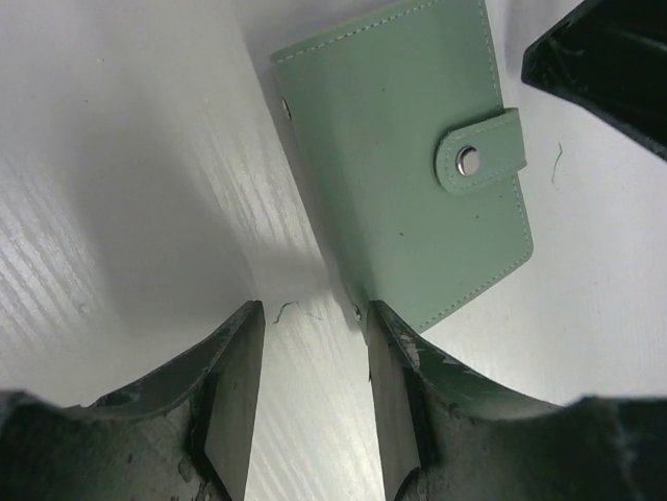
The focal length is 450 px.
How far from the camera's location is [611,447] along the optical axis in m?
0.032

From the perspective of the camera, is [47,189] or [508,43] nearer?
[47,189]

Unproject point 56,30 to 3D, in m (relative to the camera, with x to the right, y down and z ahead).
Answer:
(-0.068, -0.053, 0.107)

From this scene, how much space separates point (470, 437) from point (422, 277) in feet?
0.353

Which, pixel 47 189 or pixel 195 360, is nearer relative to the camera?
pixel 195 360

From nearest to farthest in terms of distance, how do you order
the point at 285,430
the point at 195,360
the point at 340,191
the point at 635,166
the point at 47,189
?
the point at 195,360
the point at 47,189
the point at 340,191
the point at 285,430
the point at 635,166

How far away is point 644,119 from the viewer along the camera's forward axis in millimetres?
125

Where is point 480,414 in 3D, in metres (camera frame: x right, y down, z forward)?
(0.018, 0.020, 0.056)

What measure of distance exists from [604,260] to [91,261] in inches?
8.82

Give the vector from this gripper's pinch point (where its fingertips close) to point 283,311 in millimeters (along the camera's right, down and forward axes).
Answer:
(-10, 2, 3)

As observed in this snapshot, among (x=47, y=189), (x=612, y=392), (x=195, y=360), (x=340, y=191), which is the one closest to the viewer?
(x=195, y=360)

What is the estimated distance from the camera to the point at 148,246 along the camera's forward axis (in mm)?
128

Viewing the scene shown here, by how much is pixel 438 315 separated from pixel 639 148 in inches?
5.47

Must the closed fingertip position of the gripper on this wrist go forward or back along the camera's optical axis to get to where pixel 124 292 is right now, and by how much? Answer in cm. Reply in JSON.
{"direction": "back", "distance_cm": 2.1}

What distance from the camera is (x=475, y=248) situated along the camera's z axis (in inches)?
6.43

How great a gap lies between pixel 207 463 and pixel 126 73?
9.7 centimetres

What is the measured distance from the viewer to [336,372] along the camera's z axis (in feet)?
0.549

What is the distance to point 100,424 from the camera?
4.0 centimetres

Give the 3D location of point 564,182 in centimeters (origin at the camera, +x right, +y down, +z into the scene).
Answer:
(10.0, -3.0, 19.8)

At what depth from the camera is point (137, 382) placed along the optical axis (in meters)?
0.081

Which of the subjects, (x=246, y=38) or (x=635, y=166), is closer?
(x=246, y=38)

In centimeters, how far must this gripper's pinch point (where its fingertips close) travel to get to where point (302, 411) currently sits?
4.3

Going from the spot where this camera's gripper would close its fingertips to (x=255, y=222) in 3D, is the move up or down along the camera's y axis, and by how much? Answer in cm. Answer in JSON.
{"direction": "up", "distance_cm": 2.8}

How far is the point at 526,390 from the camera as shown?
22.0 centimetres

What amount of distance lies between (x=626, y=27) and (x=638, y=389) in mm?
224

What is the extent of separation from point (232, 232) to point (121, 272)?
3.4 cm

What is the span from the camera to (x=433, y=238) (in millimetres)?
153
